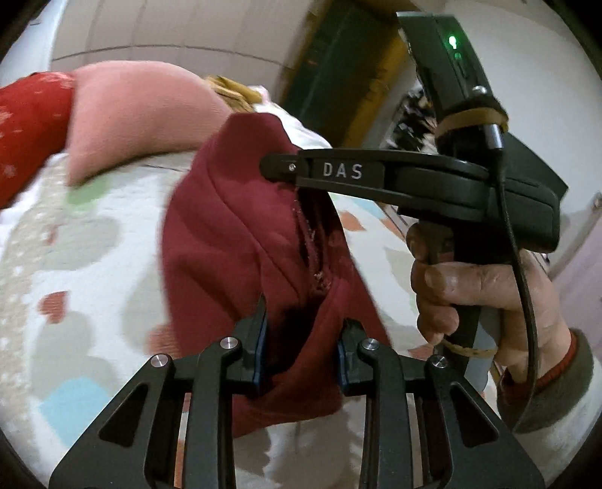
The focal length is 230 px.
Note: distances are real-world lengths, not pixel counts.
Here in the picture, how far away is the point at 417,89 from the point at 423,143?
2.003 feet

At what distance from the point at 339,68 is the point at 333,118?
79.2cm

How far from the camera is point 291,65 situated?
2.17 meters

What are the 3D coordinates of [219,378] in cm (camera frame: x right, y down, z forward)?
(-2.3, 3.9, 5.7)

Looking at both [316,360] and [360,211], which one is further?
[360,211]

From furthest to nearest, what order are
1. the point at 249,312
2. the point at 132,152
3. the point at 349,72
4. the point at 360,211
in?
the point at 349,72 → the point at 360,211 → the point at 132,152 → the point at 249,312

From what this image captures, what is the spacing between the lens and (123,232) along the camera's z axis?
237mm

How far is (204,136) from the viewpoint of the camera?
0.40m

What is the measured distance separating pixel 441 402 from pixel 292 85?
333.3 centimetres

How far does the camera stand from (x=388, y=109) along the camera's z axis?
2.12 m

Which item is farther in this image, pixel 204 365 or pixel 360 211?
pixel 360 211

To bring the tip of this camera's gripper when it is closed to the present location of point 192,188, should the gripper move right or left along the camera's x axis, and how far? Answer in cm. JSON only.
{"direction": "left", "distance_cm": 7.7}

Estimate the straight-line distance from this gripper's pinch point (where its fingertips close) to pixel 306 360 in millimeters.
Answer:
49

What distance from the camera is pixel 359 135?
2.44 meters

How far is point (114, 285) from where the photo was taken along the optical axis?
0.19 metres

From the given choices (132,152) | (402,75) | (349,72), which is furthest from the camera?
(349,72)

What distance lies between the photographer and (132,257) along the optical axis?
223 mm

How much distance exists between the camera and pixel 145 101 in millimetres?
269

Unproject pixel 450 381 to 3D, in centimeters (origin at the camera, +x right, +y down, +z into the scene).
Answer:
(4.9, 4.4, 5.2)

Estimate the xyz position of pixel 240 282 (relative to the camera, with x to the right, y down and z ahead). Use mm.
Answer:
(-28, 18, 109)

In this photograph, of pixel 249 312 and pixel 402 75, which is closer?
pixel 249 312

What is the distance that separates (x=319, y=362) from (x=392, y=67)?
9.098 ft

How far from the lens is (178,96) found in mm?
318

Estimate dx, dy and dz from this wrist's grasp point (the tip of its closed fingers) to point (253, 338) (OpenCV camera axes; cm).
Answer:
(-1.6, 0.0, -5.0)

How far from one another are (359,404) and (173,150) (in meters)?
0.49

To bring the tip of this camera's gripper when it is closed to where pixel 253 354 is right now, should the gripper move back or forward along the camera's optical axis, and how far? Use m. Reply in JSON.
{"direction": "back", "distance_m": 0.058}

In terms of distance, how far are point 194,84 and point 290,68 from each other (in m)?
2.62
